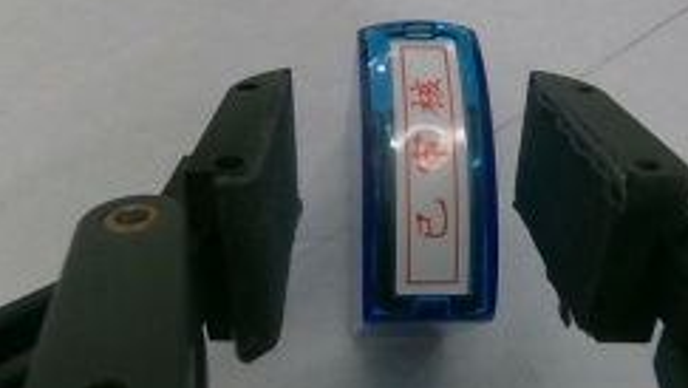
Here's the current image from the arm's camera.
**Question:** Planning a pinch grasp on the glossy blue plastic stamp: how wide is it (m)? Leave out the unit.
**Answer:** 0.019

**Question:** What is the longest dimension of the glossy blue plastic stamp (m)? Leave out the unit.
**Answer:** 0.045

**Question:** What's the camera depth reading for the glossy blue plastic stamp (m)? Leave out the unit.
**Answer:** 0.086

